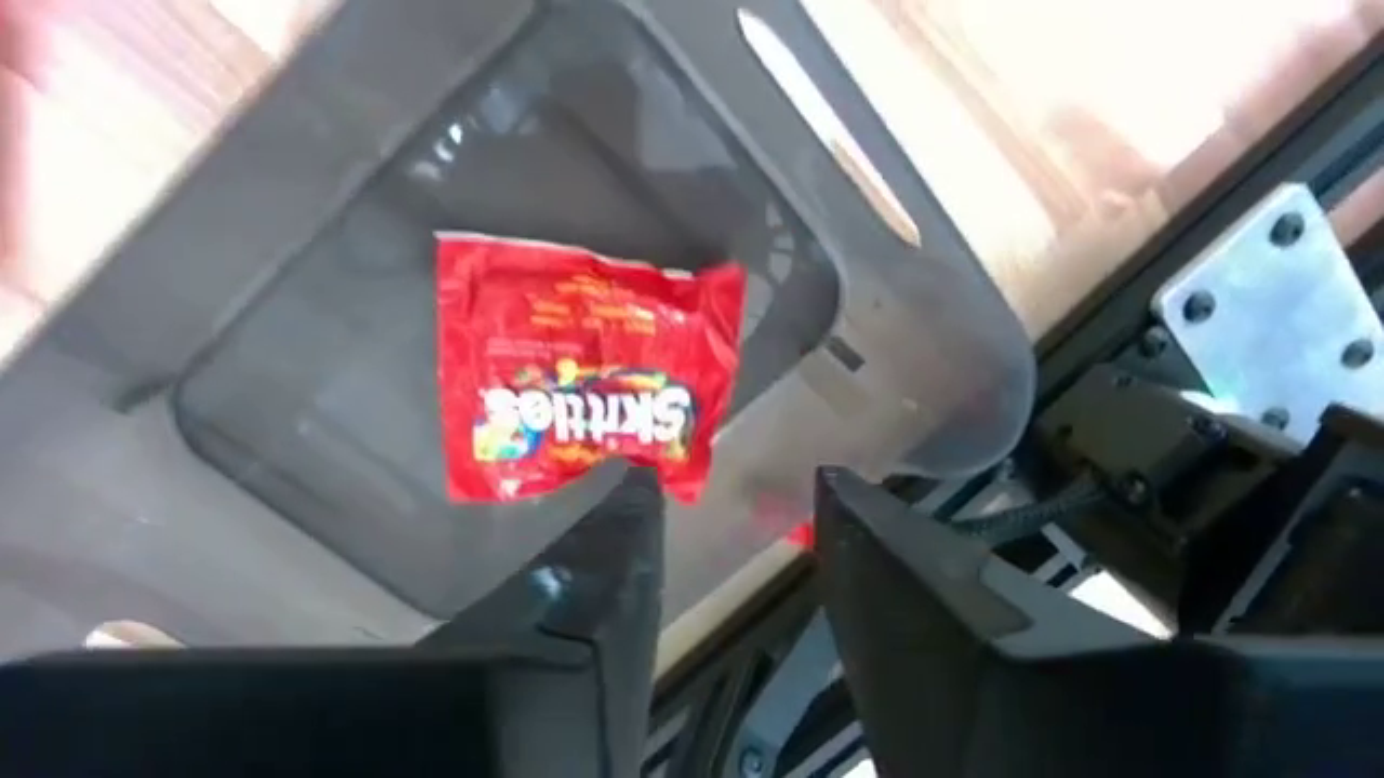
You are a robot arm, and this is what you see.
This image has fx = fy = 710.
**With the gripper opened to 0.04 meters, will the red packet at pixel x=589, y=338 fit between the fingers? Yes or no?**
No.

**In this picture, how far from the camera is the red packet at pixel x=589, y=338, in m?**
0.186 meters.

**depth of the grey tray at pixel x=228, y=511
Give it in m.**
0.214 meters.

